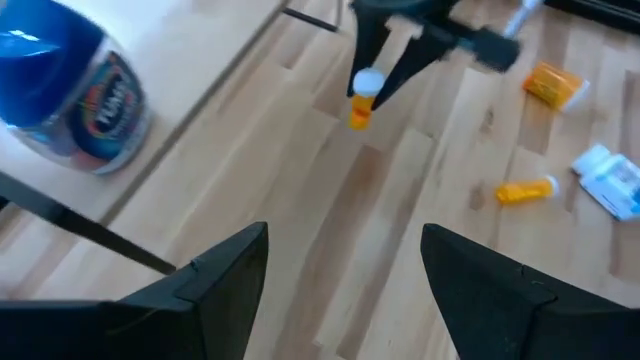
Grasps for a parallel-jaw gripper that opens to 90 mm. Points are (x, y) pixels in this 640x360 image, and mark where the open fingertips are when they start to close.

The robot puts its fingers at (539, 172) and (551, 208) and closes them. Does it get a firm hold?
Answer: Yes

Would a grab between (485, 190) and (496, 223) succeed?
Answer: No

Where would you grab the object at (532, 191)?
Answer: [[517, 178], [530, 209]]

